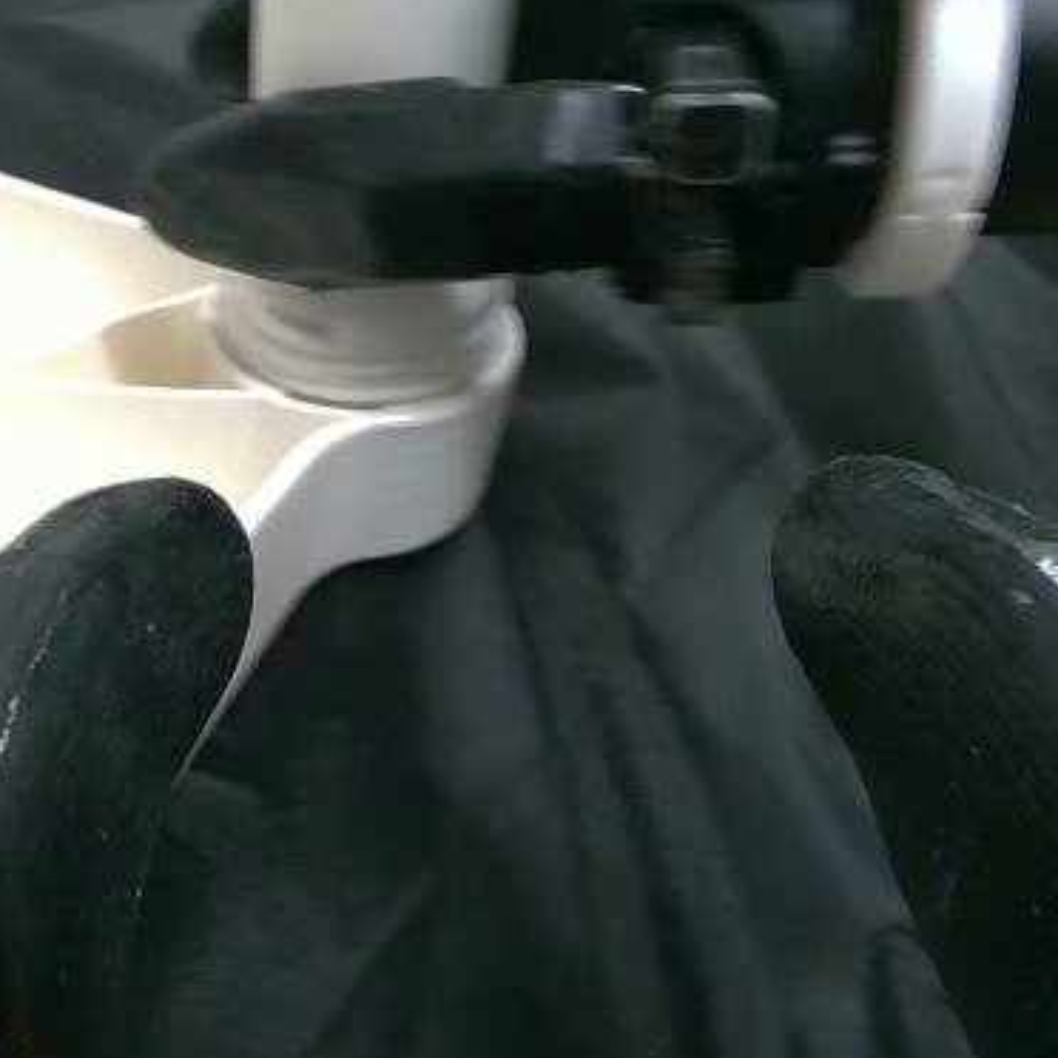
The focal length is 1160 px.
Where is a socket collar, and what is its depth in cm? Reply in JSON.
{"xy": [354, 371], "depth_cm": 18.6}
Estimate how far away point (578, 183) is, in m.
0.139
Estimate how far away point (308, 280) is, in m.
0.163
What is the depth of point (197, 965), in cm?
15.3
